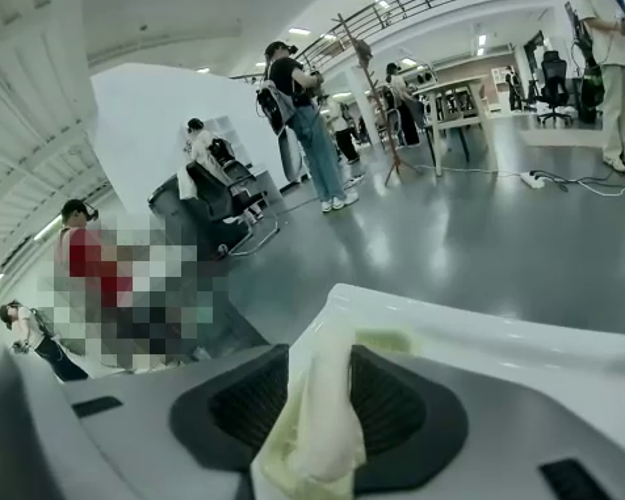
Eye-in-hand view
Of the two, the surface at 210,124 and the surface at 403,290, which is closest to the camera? the surface at 403,290
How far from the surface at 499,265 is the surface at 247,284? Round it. 149 cm
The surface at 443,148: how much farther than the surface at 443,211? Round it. 112 cm
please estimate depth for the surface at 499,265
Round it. 64 cm
